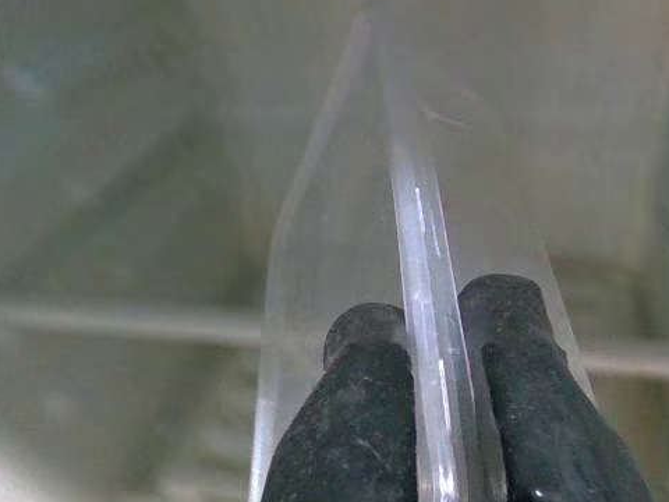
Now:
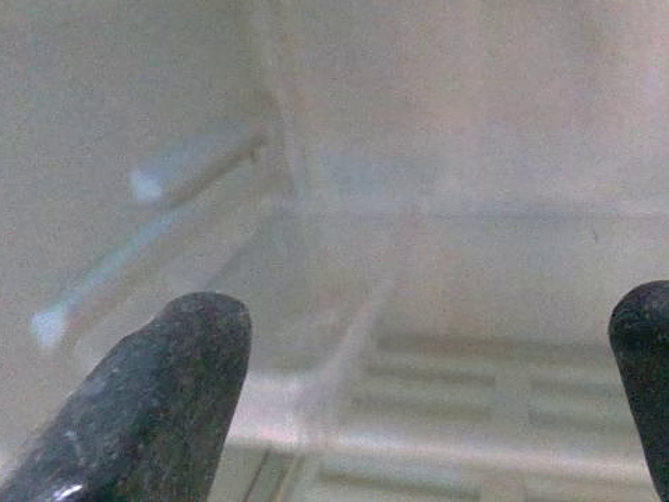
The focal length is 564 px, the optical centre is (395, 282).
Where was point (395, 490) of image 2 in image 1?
hidden
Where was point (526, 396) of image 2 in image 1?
hidden
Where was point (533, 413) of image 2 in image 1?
hidden
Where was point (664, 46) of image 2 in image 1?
out of view
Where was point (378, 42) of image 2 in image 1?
out of view
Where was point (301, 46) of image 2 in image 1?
out of view
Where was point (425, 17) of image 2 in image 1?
out of view
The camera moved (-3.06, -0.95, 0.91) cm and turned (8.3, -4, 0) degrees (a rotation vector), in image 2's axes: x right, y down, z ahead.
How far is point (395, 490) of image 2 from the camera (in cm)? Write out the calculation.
Match in image 1: hidden, so can't triangulate
Estimated depth ≈ 38.4 cm
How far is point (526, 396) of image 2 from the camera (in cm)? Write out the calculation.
Match in image 1: hidden, so can't triangulate
Estimated depth ≈ 43.3 cm
